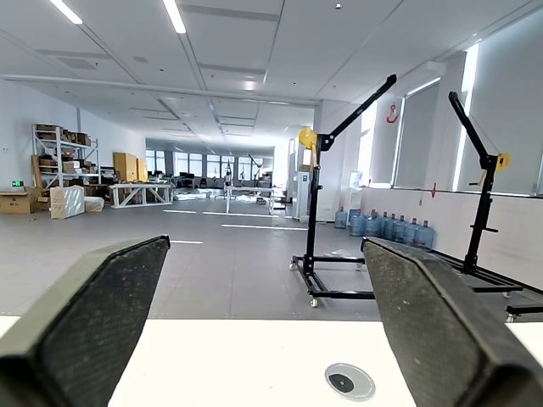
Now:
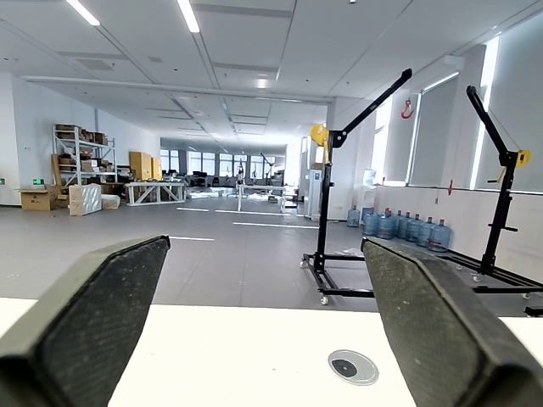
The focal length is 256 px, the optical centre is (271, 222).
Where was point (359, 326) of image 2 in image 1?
[353, 337]
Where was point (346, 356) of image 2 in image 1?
[343, 370]
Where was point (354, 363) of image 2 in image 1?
[350, 377]
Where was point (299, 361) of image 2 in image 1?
[297, 377]
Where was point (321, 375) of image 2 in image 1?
[319, 390]
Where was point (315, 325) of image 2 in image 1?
[310, 337]
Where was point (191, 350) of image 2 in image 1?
[186, 369]
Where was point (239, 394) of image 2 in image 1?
out of view
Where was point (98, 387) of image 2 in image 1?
on the gripper
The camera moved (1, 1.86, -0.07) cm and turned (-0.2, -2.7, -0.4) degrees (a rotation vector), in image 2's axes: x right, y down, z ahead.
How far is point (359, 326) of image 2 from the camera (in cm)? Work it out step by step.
Same point in image 1: (353, 337)
Lens distortion: small
With the camera's turn undone = (353, 337) rotated by (0.2, 2.7, 0.4) degrees = (366, 338)
Shift in y = 338 - 326 = 12 px
Pixels from centre = 338 - 222 = 116 px
Depth = (focal length · move down - pixels from centre · move ahead) / shift = (256 · 1.86 - 116 · (-0.07)) / 12 = (476.16 - (-8.12)) / 12 = 484.28 / 12 = 40.4 cm
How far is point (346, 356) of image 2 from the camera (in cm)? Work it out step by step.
Same point in image 1: (343, 370)
Lens distortion: small
With the camera's turn undone = (343, 370) rotated by (0.2, 2.7, 0.4) degrees = (355, 371)
Shift in y = 371 - 356 = 15 px
Pixels from centre = 371 - 222 = 149 px
Depth = (focal length · move down - pixels from centre · move ahead) / shift = (256 · 1.86 - 149 · (-0.07)) / 15 = (476.16 - (-10.43)) / 15 = 486.59 / 15 = 32.4 cm
